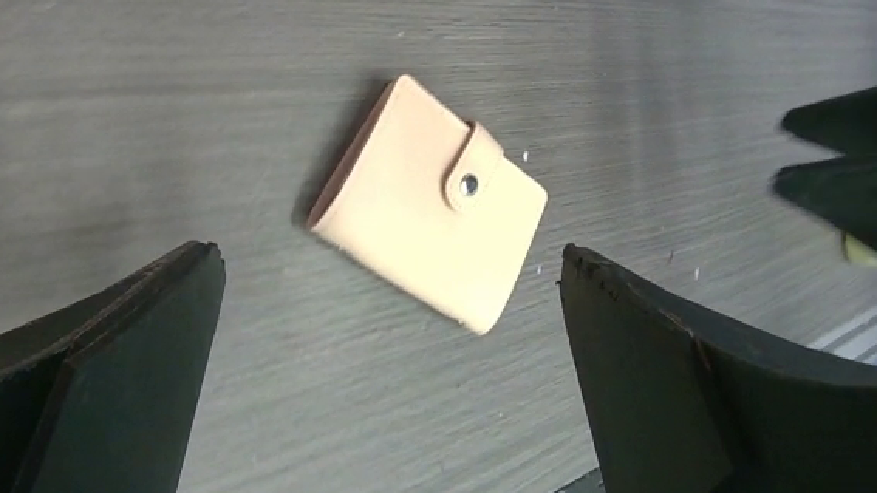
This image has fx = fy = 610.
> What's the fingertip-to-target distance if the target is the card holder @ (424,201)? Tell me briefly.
11.0 cm in a straight line.
